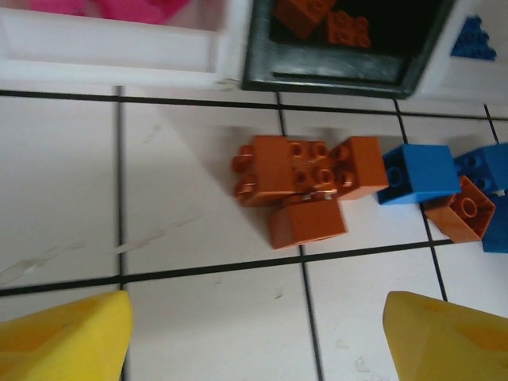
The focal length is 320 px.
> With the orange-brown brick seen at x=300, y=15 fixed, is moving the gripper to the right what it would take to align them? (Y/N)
Y.
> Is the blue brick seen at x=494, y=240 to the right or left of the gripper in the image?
right
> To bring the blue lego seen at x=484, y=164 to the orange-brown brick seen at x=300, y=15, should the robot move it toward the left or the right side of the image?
left
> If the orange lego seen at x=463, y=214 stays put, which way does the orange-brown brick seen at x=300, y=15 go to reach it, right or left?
right
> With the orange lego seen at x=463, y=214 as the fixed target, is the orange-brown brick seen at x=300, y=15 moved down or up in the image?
down
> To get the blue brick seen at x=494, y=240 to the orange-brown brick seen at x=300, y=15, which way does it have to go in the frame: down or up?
up
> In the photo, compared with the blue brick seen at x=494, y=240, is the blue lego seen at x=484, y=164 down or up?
up
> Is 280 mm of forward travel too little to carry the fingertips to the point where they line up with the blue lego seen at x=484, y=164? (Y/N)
N.
